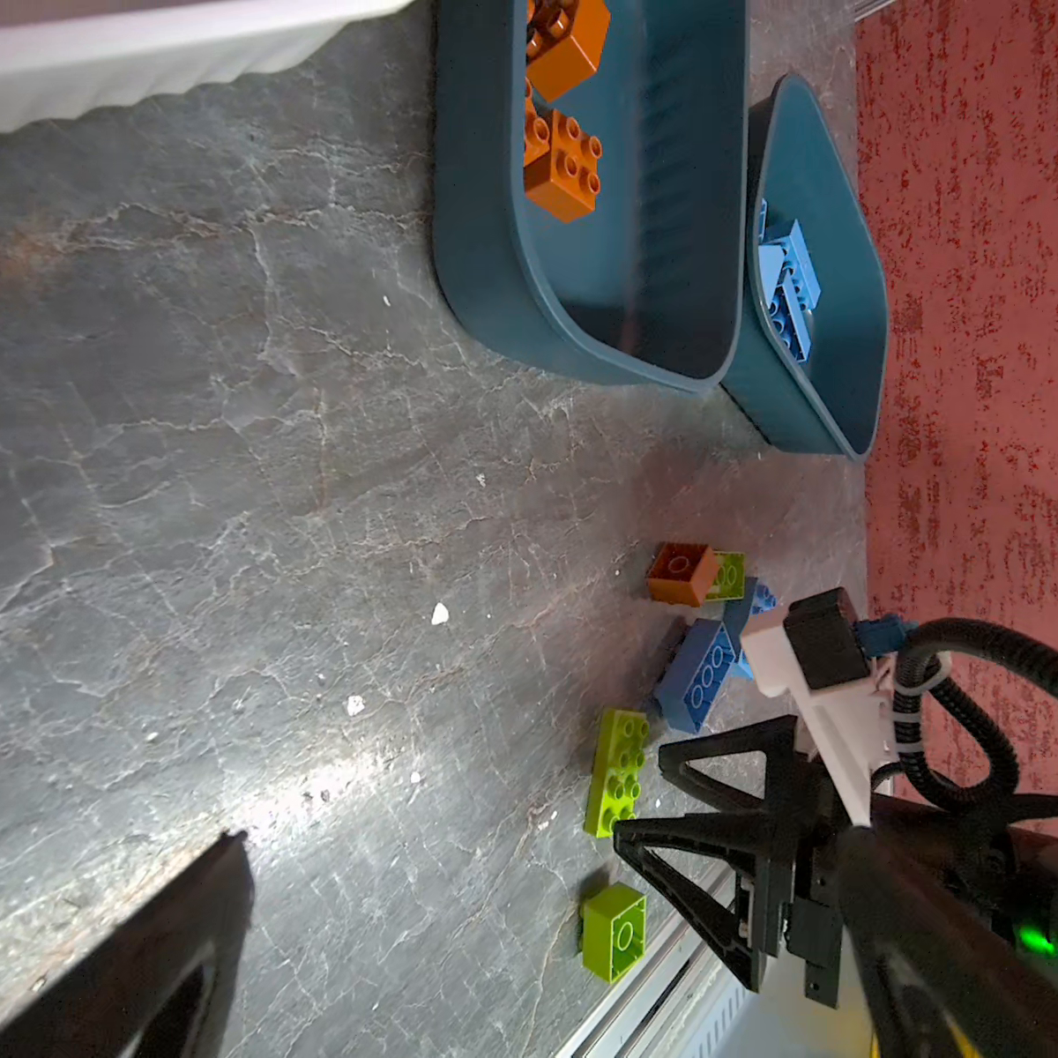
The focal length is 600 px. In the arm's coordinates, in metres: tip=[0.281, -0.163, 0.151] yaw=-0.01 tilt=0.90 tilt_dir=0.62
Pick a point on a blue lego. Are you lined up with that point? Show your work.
Blue lego: at (689, 685)
Where the gripper would land if lowered straight down: (222, 697)
Gap right in the picture ≈ 0.254 m
Gap up in the picture ≈ -0.036 m, ignoring height (the point only appears above the landing spot because of the viewpoint)
Picture right, in the arm's axes = (cos(yaw), sin(yaw)) = (cos(-0.01), sin(-0.01)) = (1.000, -0.010)
Picture up, in the arm's axes = (-sin(yaw), cos(yaw)) = (0.010, 1.000)
Move = gap right * picture right + gap up * picture up = 0.254 * (1.000, -0.010) + (-0.036) * (0.010, 1.000) = (0.254, -0.039) m
New position = tip + move = (0.281, -0.163) + (0.254, -0.039) = (0.535, -0.202) m
Distance to move = sqrt(0.254^2 + (-0.039)^2) = 0.257 m
Lined up (within 0.02 m)? 0.257 >= 0.02, so no
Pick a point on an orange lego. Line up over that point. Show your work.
Orange lego: at (561, 182)
Where the gripper would land if lowered straight down: (222, 697)
Gap right in the picture ≈ 0.133 m
Gap up in the picture ≈ 0.200 m
Picture right, in the arm's axes = (cos(yaw), sin(yaw)) = (cos(-0.01), sin(-0.01)) = (1.000, -0.010)
Picture up, in the arm's axes = (-sin(yaw), cos(yaw)) = (0.010, 1.000)
Move = gap right * picture right + gap up * picture up = 0.133 * (1.000, -0.010) + 0.200 * (0.010, 1.000) = (0.135, 0.199) m
New position = tip + move = (0.281, -0.163) + (0.135, 0.199) = (0.416, 0.036) m
Distance to move = sqrt(0.135^2 + 0.199^2) = 0.240 m
Lined up already (within 0.02 m)? 0.240 >= 0.02, so no
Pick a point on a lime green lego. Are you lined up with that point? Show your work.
Lime green lego: at (619, 755)
Where the gripper would land if lowered straight down: (222, 697)
Gap right in the picture ≈ 0.201 m
Gap up in the picture ≈ -0.066 m
Picture right, in the arm's axes = (cos(yaw), sin(yaw)) = (cos(-0.01), sin(-0.01)) = (1.000, -0.010)
Picture up, in the arm's axes = (-sin(yaw), cos(yaw)) = (0.010, 1.000)
Move = gap right * picture right + gap up * picture up = 0.201 * (1.000, -0.010) + (-0.066) * (0.010, 1.000) = (0.200, -0.068) m
New position = tip + move = (0.281, -0.163) + (0.200, -0.068) = (0.481, -0.231) m
Distance to move = sqrt(0.200^2 + (-0.068)^2) = 0.211 m
Lined up (within 0.02 m)? 0.211 >= 0.02, so no
